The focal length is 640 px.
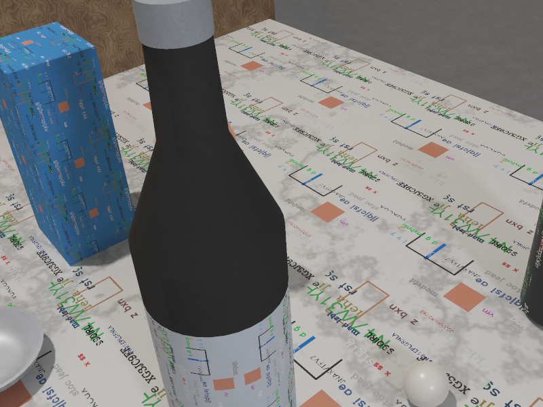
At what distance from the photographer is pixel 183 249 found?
0.916 ft

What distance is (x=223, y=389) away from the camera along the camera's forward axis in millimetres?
326

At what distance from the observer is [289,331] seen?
343mm

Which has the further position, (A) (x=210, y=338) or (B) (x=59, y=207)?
(B) (x=59, y=207)

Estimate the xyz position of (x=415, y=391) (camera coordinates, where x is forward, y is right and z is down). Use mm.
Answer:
(424, 95, 124)

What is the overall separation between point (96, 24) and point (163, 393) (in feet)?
1.86

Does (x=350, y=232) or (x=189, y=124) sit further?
(x=350, y=232)

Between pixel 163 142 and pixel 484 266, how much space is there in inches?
14.45

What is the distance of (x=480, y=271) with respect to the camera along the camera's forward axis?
1.780 ft

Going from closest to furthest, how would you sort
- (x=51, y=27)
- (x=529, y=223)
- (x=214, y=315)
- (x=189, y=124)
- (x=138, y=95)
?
(x=189, y=124)
(x=214, y=315)
(x=51, y=27)
(x=529, y=223)
(x=138, y=95)

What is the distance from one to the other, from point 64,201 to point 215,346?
0.29 m

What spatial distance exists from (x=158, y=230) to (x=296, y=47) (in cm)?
71.0

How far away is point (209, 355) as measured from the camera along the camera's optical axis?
0.31 m

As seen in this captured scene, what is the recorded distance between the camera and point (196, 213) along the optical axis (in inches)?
10.82

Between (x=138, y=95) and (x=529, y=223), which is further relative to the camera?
(x=138, y=95)

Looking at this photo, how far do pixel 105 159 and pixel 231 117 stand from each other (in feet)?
0.85

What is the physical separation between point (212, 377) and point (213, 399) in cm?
1.8

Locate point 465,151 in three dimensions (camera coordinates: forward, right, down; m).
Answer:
(0.693, 0.209, -0.056)

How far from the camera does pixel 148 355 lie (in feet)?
1.61

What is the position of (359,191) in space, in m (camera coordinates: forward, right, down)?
(0.646, 0.088, -0.012)

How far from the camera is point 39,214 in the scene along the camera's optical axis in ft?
1.96

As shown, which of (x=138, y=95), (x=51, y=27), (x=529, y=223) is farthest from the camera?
(x=138, y=95)

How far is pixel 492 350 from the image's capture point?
18.69 inches
